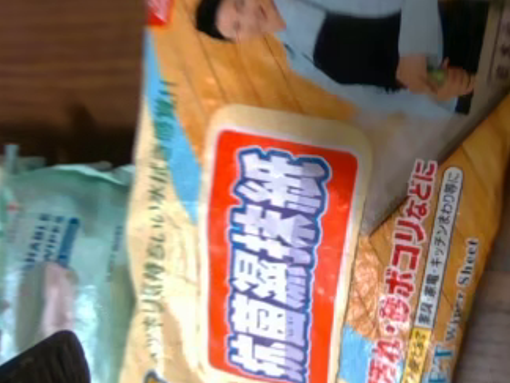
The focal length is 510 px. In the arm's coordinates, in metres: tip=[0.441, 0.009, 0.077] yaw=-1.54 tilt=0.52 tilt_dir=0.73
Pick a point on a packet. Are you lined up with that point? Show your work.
Packet: pixel (339, 55)
Going straight down, the gripper lands at: (394, 295)
Error right in the picture ≈ -0.016 m
Error up in the picture ≈ 0.066 m
Picture right, in the arm's axes = (cos(yaw), sin(yaw)) = (cos(-1.54), sin(-1.54)) = (0.031, -1.000)
Picture up, in the arm's axes = (-sin(yaw), cos(yaw)) = (1.000, 0.031)
Move = error right * picture right + error up * picture up = -0.016 * (0.031, -1.000) + 0.066 * (1.000, 0.031) = (0.066, 0.018) m
Goal = tip + move = (0.441, 0.009) + (0.066, 0.018) = (0.507, 0.027) m
Distance to move = sqrt(0.066^2 + 0.018^2) = 0.068 m
Lined up (within 0.02 m)? 0.068 >= 0.02, so no
